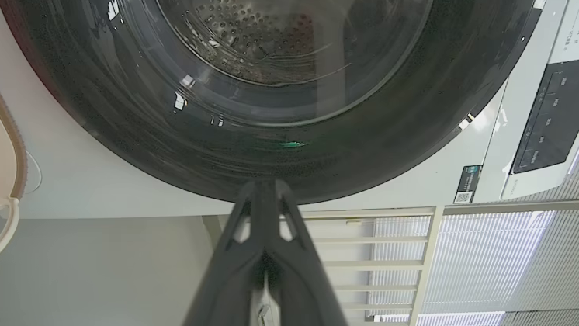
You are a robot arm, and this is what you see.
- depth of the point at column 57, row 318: 69.9 centimetres
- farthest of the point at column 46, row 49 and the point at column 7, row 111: the point at column 7, row 111
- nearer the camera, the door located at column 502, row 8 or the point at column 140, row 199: the door located at column 502, row 8
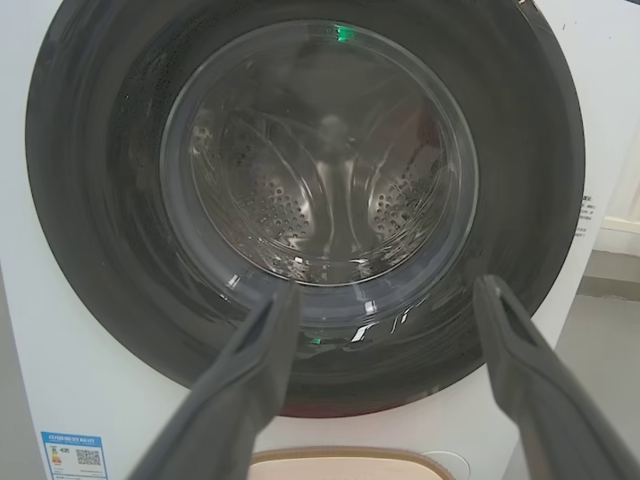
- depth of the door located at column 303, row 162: 45.3 centimetres
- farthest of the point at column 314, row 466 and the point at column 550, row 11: the point at column 314, row 466
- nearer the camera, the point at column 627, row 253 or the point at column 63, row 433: the point at column 63, row 433
